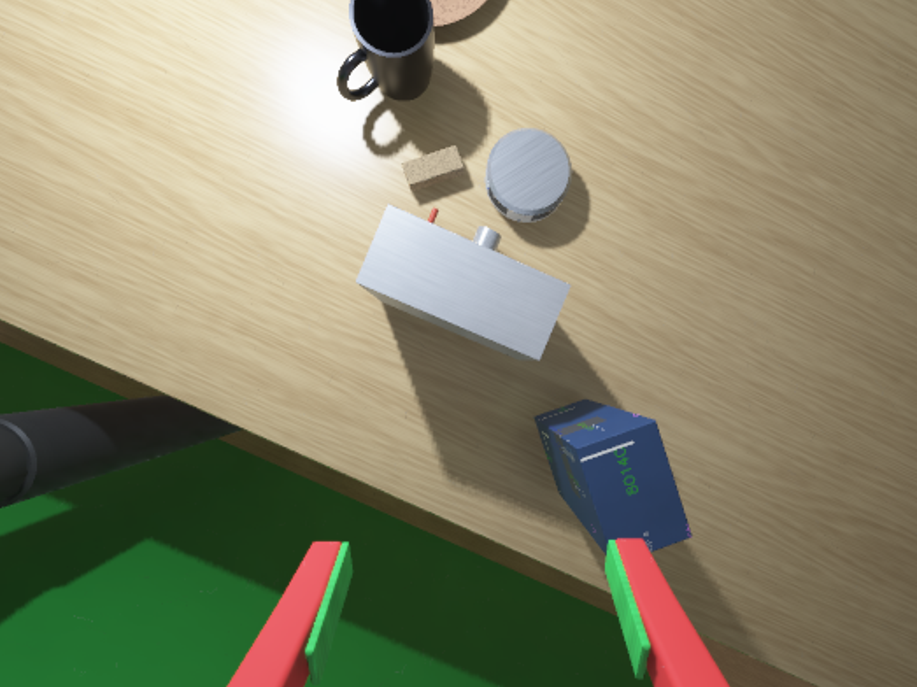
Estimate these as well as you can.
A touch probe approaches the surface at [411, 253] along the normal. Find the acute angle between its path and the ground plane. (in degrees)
90 degrees
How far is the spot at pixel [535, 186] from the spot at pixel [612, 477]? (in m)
0.30 m
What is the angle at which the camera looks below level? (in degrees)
88 degrees
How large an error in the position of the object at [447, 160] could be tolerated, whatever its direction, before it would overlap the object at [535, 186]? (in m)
0.02 m
